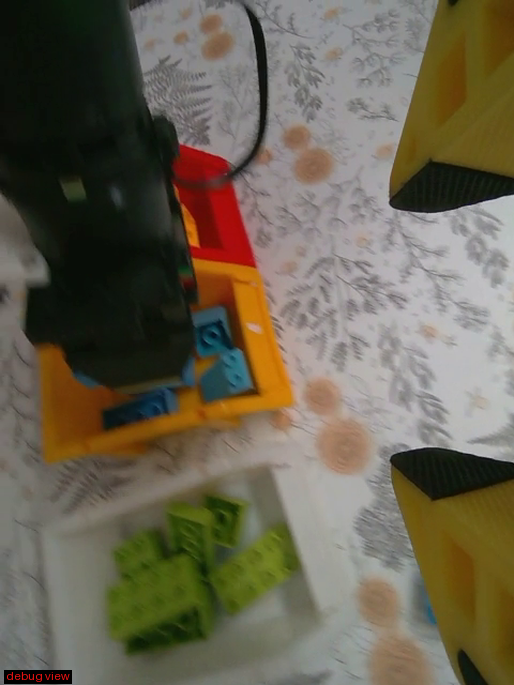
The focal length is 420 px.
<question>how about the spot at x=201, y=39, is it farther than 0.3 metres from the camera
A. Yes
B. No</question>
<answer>A</answer>
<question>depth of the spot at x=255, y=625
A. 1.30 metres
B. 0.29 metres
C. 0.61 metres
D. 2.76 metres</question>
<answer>B</answer>
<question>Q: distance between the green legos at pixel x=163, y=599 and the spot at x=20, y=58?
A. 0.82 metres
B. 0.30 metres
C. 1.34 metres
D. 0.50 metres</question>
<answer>B</answer>
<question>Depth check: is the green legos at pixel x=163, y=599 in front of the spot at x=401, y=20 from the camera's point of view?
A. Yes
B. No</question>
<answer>A</answer>
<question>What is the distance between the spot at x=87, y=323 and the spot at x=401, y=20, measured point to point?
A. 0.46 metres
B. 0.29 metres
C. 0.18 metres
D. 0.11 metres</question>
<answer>A</answer>
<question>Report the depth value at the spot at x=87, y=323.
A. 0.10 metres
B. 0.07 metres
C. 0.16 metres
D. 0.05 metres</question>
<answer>C</answer>
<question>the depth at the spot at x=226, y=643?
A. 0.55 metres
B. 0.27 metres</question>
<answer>B</answer>
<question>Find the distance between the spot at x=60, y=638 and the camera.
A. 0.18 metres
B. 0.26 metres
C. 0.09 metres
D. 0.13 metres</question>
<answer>B</answer>
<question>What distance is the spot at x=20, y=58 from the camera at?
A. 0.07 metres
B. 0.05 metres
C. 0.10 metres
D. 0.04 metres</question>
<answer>C</answer>
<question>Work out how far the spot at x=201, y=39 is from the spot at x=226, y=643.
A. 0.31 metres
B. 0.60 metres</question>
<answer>B</answer>
